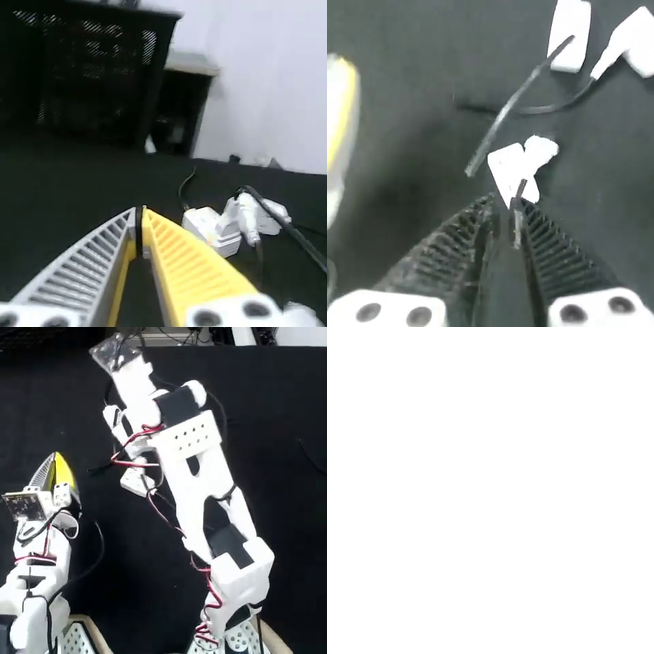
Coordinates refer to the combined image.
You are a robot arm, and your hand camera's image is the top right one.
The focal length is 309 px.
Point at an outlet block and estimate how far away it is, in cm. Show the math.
Location: (570, 26)
Endpoints: (550, 32), (588, 38)
Apparent size = sqrt((588 - 550)^2 + (38 - 32)^2) = 38 px
Actual size: about 3.1 cm
Depth = focal length * actual size / apparent size = 309 * 3.1 / 38 = 25.2 cm
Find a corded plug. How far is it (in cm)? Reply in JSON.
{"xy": [645, 50], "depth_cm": 23.7}
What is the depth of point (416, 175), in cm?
26.5
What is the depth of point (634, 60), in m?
0.246
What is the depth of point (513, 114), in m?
0.263
